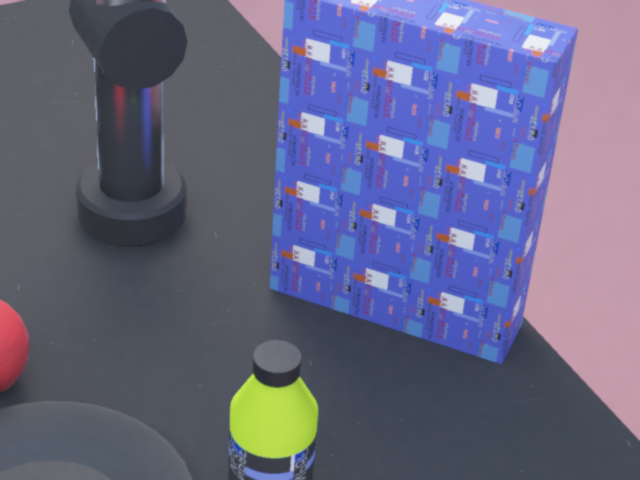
distance camera the bottle at (273, 419)
(in cm)

Around 91.3 centimetres.

distance camera the box at (416, 162)
(in cm)

Around 106.6 centimetres.

distance camera the point at (27, 452)
(in cm)

Around 102.9 centimetres.

distance camera the point at (294, 377)
(in cm)

Around 90.7 centimetres.

distance camera the point at (316, 376)
(in cm)

Around 111.9 centimetres.

